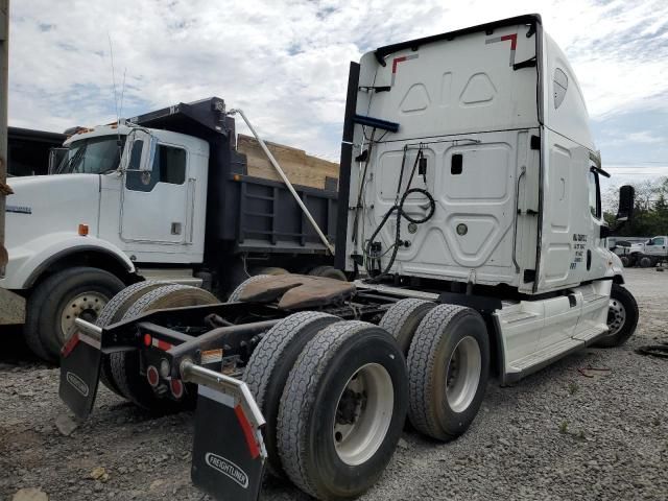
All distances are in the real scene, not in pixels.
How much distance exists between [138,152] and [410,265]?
140 inches

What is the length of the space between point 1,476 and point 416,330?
105 inches

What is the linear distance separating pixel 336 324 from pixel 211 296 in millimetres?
1745

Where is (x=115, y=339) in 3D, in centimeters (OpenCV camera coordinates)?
(-135, 55, 319)

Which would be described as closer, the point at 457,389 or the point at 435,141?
the point at 457,389

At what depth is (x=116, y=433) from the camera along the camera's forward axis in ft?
11.8

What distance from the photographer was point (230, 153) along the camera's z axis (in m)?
7.18

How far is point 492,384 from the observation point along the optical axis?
197 inches

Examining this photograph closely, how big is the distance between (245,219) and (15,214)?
2.88 meters

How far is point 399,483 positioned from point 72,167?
572cm

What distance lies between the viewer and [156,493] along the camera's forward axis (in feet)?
9.20

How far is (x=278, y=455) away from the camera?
2.57 metres

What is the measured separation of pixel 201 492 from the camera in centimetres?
263

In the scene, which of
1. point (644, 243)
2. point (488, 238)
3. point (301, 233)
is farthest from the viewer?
point (644, 243)

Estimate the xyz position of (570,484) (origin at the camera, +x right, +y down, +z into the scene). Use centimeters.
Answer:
(142, 140, 310)

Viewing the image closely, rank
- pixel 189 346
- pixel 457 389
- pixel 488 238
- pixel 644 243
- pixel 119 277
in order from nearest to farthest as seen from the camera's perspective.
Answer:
1. pixel 189 346
2. pixel 457 389
3. pixel 488 238
4. pixel 119 277
5. pixel 644 243

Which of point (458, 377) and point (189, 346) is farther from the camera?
point (458, 377)

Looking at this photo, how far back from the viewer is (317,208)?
8.41 m

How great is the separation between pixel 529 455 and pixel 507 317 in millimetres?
1245

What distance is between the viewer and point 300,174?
8.14 m

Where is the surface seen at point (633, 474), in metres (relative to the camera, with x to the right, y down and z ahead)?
(1.89, 1.41, 3.27)

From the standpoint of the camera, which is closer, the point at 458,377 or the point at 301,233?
the point at 458,377

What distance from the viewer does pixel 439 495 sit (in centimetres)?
291
